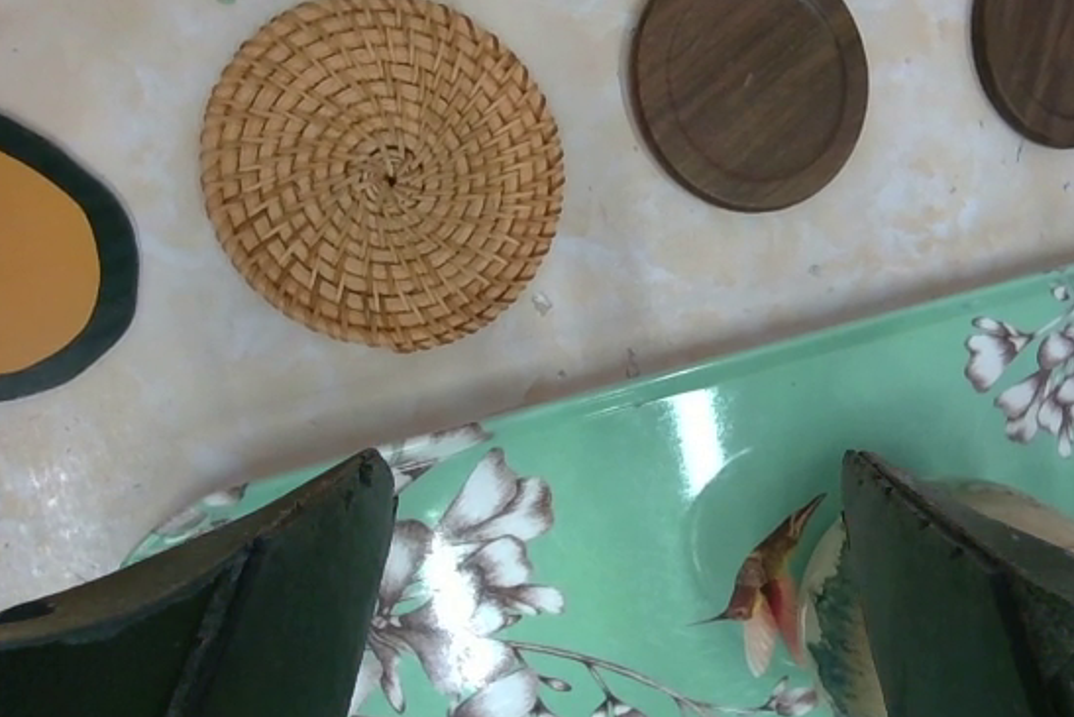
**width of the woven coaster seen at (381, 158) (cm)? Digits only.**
10.6

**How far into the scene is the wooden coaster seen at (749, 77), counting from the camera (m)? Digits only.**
0.263

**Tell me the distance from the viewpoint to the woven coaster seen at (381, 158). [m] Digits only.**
0.233

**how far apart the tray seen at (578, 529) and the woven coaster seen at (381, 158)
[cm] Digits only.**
13.6

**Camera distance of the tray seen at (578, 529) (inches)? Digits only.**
10.4

